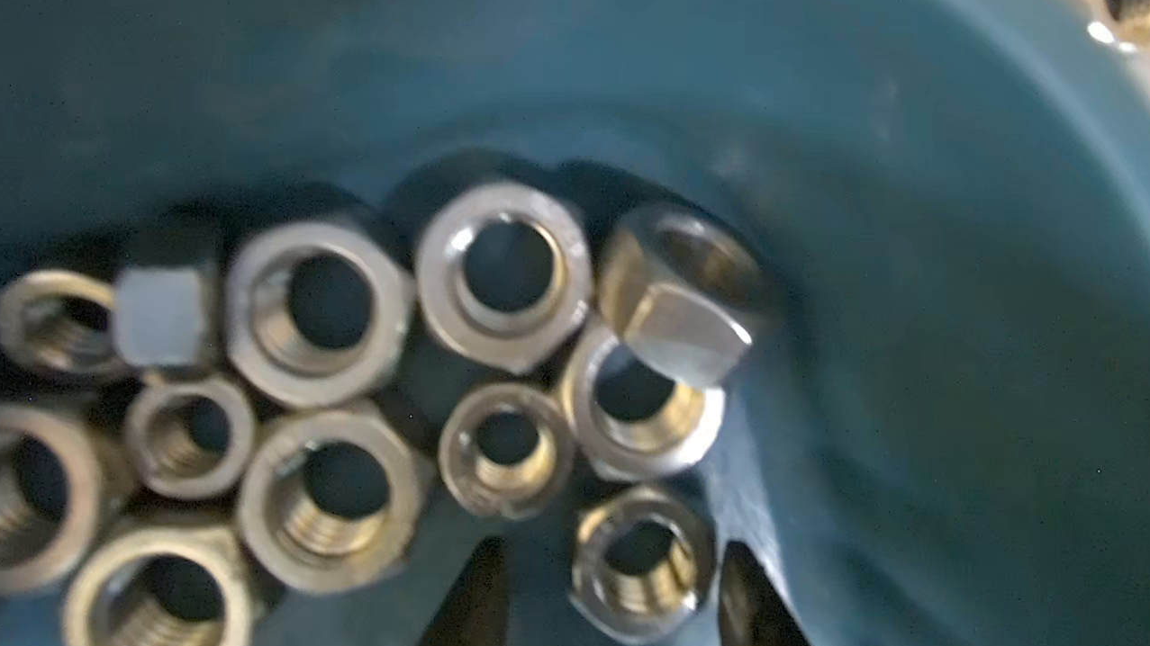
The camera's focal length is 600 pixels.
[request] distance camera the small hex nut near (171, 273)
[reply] That's 75mm.
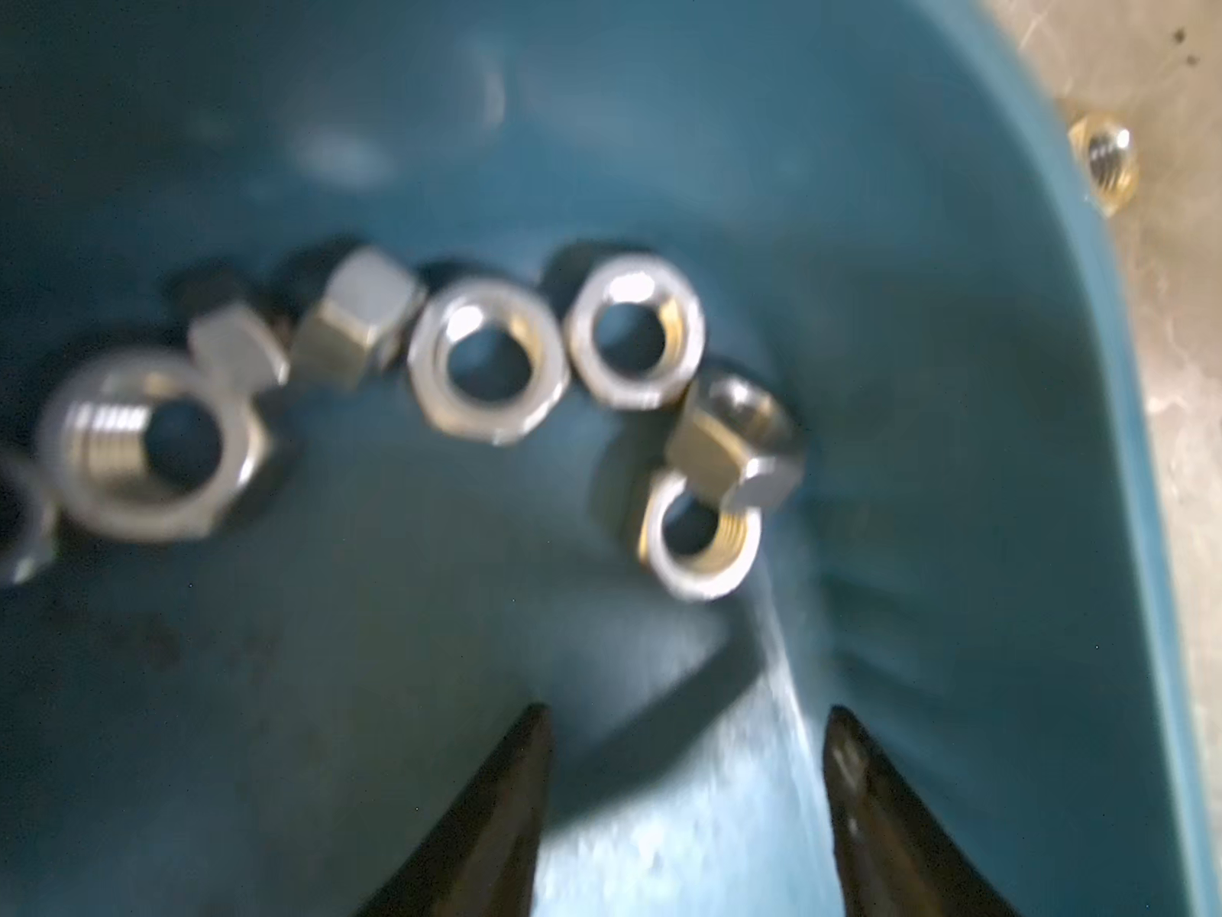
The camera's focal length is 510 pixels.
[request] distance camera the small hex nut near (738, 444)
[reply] That's 86mm.
